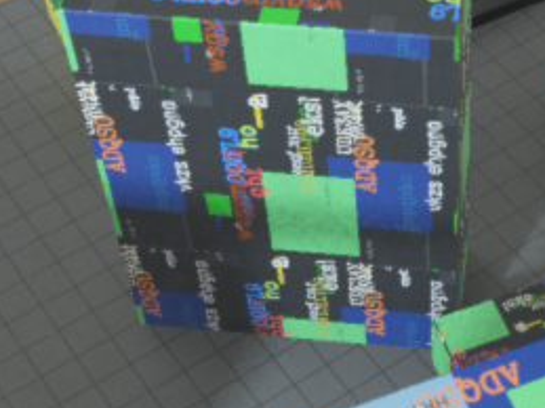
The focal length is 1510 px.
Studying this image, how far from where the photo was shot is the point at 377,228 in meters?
0.672

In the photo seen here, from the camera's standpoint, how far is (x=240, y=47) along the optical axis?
59.6 centimetres

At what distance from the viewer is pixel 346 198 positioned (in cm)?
65.9

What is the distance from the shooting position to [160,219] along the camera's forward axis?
2.278 ft

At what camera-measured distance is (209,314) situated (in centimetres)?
74.9

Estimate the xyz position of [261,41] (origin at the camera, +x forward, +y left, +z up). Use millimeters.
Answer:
(591, 4, 64)

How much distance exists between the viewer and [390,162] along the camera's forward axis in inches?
25.00

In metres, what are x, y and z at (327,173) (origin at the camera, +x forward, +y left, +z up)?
(0.648, -0.023, 0.013)

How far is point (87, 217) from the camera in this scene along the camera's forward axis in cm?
81.3

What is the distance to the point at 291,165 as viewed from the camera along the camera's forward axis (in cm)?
64.8

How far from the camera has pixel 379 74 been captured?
1.948 ft
